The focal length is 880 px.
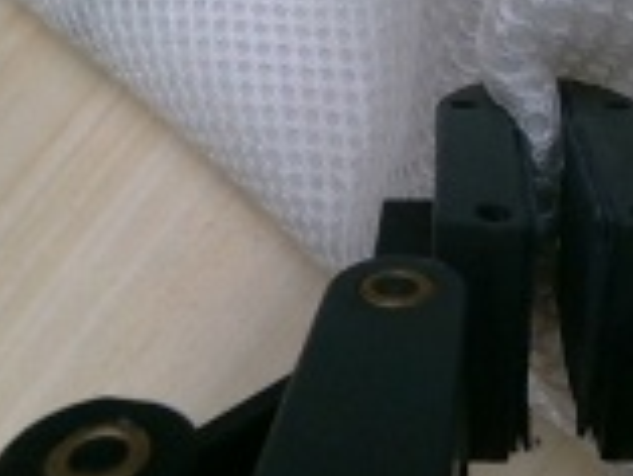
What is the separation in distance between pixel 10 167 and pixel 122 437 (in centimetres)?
14.3

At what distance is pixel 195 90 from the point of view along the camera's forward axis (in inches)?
7.16

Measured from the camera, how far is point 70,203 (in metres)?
0.193

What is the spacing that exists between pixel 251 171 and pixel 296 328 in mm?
32

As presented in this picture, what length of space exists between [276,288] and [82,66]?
69mm

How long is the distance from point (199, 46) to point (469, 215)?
0.113 metres

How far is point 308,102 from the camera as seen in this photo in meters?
0.174

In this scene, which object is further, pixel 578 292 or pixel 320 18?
pixel 320 18

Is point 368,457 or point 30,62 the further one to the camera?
point 30,62

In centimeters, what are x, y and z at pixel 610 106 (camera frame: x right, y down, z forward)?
(3.4, -1.5, 9.8)

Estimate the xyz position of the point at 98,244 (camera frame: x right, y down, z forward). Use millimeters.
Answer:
(-43, 1, 189)

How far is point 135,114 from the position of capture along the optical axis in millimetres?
197

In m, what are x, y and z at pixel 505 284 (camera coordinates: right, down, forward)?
(0.018, 0.004, 0.081)

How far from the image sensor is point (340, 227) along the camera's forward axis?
17.0cm

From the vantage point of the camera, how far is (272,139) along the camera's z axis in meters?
0.176

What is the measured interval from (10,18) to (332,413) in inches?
6.87

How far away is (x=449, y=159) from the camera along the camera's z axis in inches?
3.61

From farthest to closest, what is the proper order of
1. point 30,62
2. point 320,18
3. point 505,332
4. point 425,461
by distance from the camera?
point 30,62, point 320,18, point 505,332, point 425,461

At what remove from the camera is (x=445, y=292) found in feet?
0.241

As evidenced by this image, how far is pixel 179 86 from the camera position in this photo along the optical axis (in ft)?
0.602

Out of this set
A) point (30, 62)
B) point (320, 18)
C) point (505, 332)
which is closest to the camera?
point (505, 332)

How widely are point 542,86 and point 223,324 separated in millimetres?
97

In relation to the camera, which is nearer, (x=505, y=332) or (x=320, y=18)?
(x=505, y=332)
